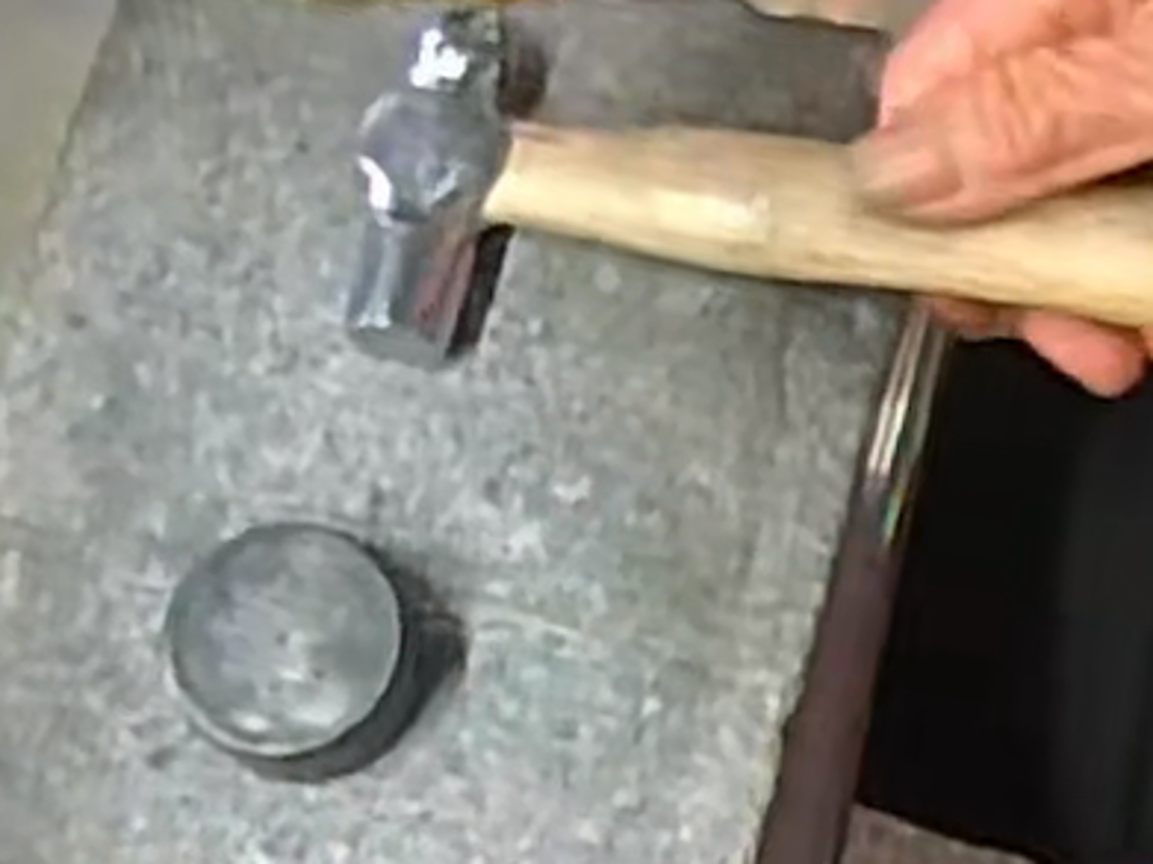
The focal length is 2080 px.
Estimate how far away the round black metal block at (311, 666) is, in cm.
33.5
